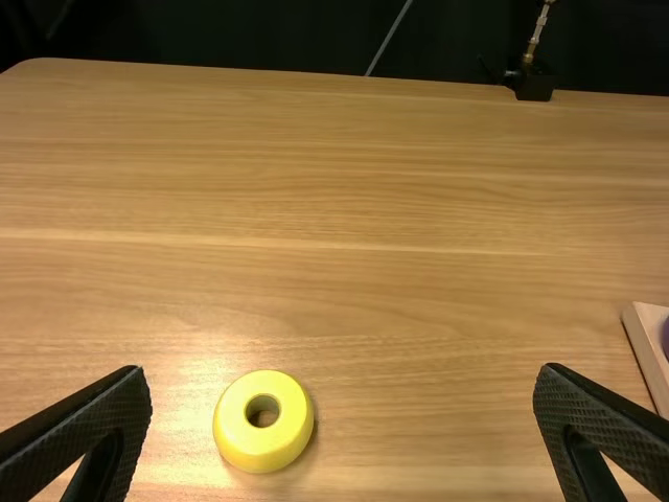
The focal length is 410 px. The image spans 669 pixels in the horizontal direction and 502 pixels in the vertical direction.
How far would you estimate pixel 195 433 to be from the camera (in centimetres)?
20.2

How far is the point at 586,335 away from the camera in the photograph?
0.263 meters

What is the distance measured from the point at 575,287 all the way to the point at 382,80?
15.38 inches

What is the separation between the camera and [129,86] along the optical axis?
0.498 meters

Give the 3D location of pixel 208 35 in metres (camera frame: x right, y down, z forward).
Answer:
(-0.183, -0.303, 0.575)

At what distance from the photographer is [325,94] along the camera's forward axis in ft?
1.691

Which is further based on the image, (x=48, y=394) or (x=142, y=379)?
(x=48, y=394)

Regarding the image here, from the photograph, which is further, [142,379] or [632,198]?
[632,198]

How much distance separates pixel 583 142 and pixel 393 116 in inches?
8.67

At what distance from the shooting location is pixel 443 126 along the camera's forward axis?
1.548ft

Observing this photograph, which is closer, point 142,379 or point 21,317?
point 142,379

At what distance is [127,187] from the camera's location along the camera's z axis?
0.348m

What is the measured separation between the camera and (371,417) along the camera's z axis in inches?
8.42

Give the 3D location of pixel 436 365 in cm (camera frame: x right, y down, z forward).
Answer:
(5.8, 6.9, 24.0)

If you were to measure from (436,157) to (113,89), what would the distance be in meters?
0.392

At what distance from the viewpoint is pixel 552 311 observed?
0.907 ft

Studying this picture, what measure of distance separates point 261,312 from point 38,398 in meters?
0.124

